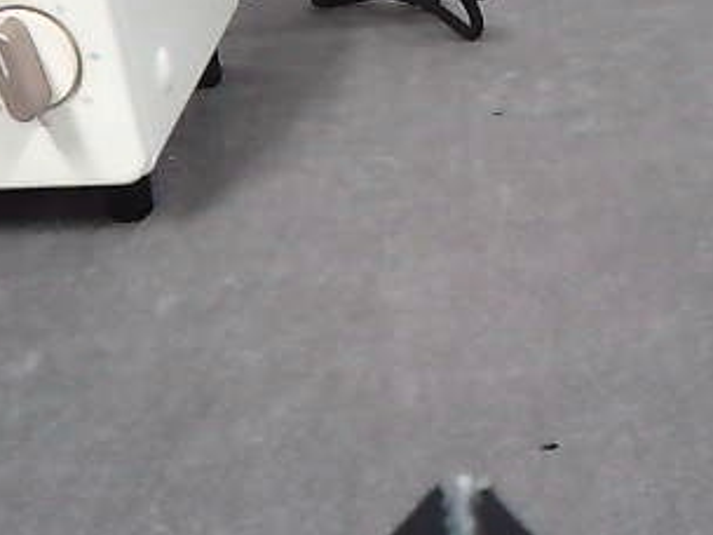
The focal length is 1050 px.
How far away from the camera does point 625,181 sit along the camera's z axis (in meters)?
0.45

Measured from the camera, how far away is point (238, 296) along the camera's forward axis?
39.6 centimetres

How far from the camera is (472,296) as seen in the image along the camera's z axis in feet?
1.26

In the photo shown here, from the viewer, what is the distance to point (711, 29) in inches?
23.48

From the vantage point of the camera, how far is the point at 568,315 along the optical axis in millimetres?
367

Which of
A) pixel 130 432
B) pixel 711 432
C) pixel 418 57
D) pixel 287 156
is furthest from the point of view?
pixel 418 57

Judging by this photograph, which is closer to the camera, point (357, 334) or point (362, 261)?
point (357, 334)

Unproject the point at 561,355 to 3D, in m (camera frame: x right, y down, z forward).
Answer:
(0.069, 0.029, 0.348)

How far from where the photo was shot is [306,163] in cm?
48.9

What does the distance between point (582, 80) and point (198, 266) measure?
0.793ft

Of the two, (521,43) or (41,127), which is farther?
(521,43)

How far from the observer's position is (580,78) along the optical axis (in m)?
0.55

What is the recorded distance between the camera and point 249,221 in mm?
446

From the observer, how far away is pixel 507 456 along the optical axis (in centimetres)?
30.9

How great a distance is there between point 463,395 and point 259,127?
0.23 m

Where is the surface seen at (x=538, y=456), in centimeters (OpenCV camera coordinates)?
(5.4, 5.6, 30.8)

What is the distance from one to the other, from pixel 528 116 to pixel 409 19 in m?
0.16

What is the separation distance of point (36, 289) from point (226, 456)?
0.13 meters

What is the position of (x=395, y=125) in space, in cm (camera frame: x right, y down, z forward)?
(1.9, -6.9, 51.8)

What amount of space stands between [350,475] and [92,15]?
190mm

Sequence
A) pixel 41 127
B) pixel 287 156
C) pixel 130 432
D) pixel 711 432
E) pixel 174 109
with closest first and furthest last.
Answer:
pixel 711 432 → pixel 130 432 → pixel 41 127 → pixel 174 109 → pixel 287 156

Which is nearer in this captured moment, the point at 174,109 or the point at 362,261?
the point at 362,261

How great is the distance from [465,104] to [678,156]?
0.386 feet
